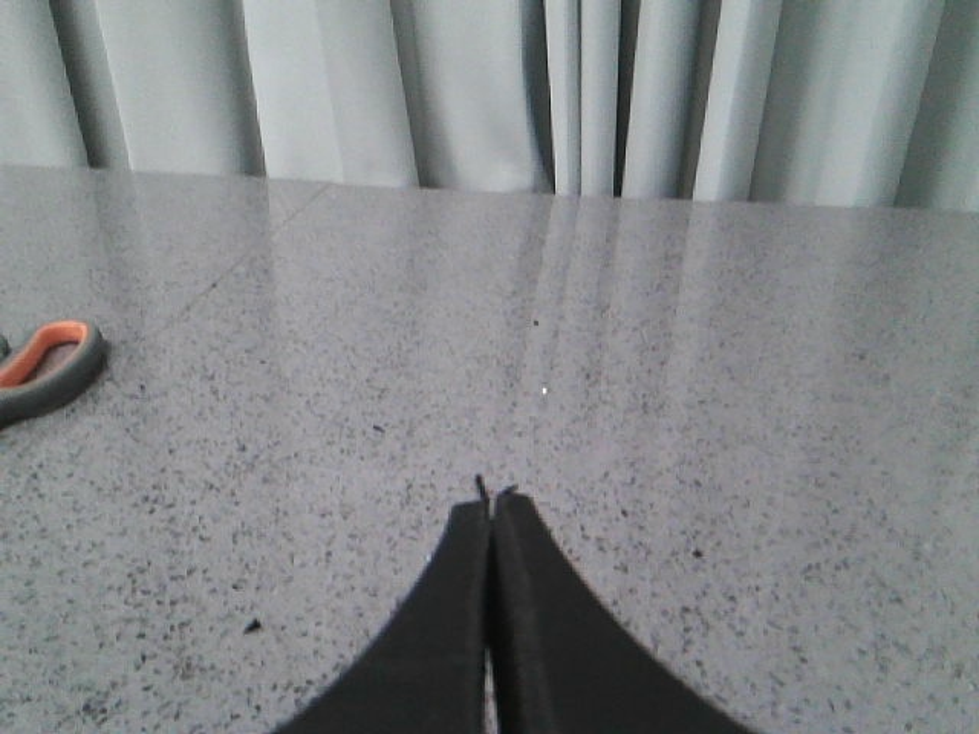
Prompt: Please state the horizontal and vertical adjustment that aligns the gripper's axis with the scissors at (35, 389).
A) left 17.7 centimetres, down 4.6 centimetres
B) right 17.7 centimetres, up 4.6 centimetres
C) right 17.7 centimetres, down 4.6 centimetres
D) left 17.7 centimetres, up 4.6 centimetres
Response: A

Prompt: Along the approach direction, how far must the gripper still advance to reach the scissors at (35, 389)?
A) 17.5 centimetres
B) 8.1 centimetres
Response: A

